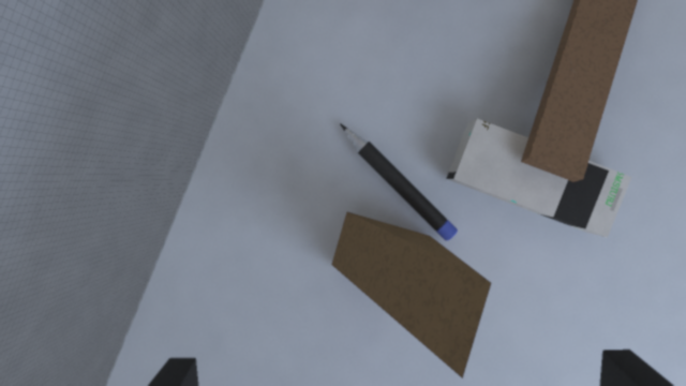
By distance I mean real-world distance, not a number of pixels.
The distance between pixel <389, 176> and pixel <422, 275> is 12 centimeters.
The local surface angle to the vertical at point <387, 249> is 22°.
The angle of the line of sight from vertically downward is 2°.
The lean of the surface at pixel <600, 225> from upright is 90°.
